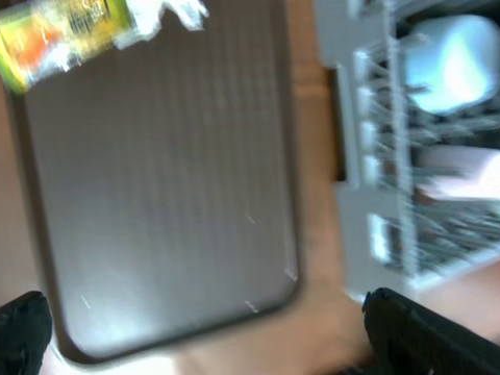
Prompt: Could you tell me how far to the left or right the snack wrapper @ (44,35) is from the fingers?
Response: Left: 144mm.

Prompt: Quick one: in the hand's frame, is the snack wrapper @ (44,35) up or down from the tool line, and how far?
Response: Up: 62mm.

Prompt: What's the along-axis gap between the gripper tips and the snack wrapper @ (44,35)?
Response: 258mm.

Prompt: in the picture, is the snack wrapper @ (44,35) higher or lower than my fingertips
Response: Higher.

